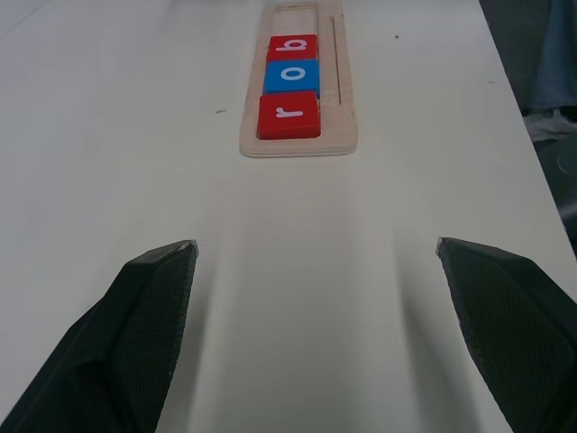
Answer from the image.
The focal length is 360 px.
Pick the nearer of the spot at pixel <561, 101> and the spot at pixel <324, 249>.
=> The spot at pixel <324, 249>
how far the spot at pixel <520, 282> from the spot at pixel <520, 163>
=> Around 12.1 centimetres
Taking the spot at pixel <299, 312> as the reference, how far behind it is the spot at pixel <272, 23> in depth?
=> Around 11.9 centimetres
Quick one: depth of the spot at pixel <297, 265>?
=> Around 14.4 centimetres
